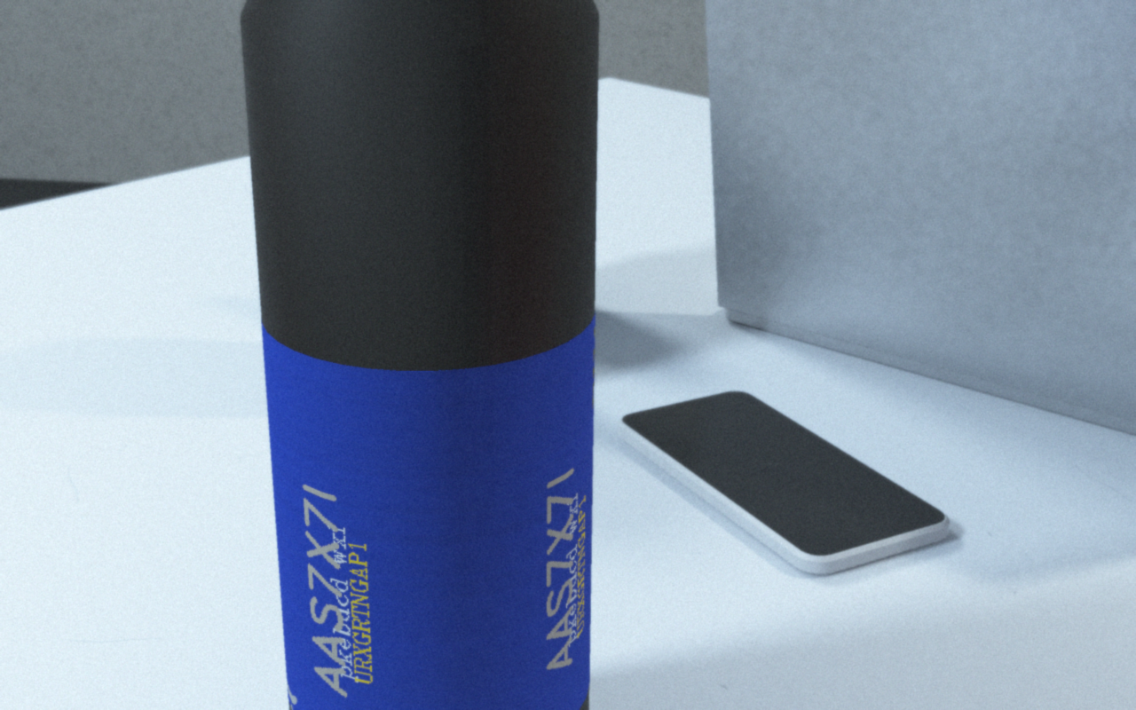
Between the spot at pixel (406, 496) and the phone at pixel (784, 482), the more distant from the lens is the phone at pixel (784, 482).
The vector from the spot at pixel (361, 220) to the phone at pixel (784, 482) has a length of 32.7 cm.
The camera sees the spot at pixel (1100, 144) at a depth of 66.0 cm.
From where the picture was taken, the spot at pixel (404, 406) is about 37.8 cm away.
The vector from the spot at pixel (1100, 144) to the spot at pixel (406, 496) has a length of 40.0 cm.
